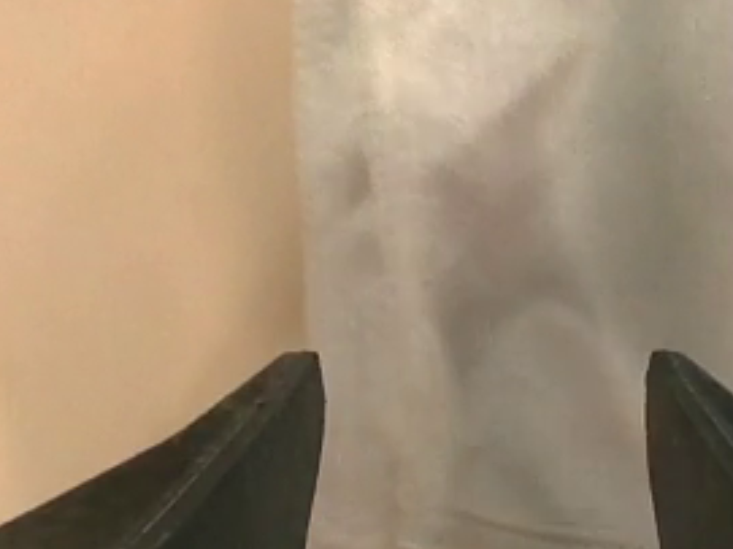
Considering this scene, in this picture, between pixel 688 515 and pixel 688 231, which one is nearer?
pixel 688 515

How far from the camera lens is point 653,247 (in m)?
0.175

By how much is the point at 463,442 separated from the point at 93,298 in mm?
75

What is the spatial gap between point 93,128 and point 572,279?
9.3cm

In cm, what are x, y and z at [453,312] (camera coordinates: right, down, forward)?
(1.5, 0.7, 18.7)

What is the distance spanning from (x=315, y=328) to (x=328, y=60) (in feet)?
0.158

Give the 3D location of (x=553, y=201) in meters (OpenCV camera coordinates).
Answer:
(0.032, -0.012, 0.179)

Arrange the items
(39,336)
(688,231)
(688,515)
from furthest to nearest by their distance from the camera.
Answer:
(39,336), (688,231), (688,515)

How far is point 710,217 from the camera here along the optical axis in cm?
17.2

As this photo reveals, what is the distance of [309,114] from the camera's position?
0.625 ft

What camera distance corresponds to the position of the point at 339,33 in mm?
188

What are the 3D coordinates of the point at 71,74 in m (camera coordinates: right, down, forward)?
(-0.054, -0.037, 0.203)

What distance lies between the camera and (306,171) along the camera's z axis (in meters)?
0.192

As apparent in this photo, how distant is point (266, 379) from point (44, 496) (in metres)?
0.101

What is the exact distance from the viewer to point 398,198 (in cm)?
18.7

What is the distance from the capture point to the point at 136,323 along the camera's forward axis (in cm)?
20.5

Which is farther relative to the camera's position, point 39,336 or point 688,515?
point 39,336

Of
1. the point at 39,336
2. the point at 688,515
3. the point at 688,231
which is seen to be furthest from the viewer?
the point at 39,336

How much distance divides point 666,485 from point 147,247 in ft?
0.376

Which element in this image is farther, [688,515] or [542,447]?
[542,447]

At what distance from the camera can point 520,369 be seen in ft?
0.607

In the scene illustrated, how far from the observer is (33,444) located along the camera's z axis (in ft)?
0.705
